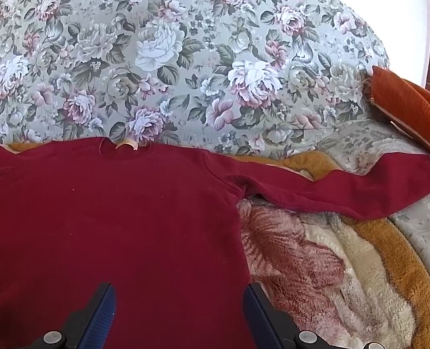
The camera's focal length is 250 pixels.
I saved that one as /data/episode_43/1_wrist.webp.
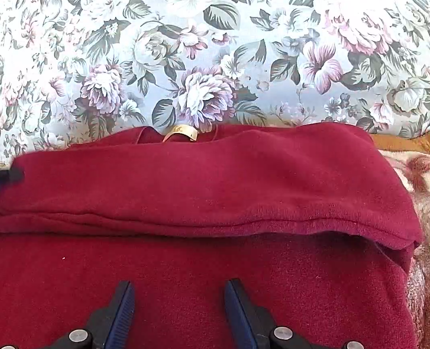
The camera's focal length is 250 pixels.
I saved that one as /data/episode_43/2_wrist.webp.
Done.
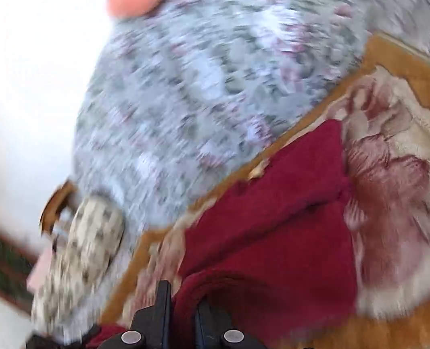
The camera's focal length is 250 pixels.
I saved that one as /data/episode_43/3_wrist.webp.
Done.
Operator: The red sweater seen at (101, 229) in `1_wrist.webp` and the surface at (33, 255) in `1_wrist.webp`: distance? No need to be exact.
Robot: 7 centimeters
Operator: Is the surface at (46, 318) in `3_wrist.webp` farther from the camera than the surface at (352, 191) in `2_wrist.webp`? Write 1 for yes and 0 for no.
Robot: 1
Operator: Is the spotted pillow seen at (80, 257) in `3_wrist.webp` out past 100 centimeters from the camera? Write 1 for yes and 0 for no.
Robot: 0
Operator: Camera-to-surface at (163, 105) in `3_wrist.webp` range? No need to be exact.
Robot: 70 centimeters
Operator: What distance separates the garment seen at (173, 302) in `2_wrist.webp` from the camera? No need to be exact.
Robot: 11 centimeters
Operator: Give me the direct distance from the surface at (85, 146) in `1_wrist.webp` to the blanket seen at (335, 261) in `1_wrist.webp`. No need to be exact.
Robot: 45 centimeters
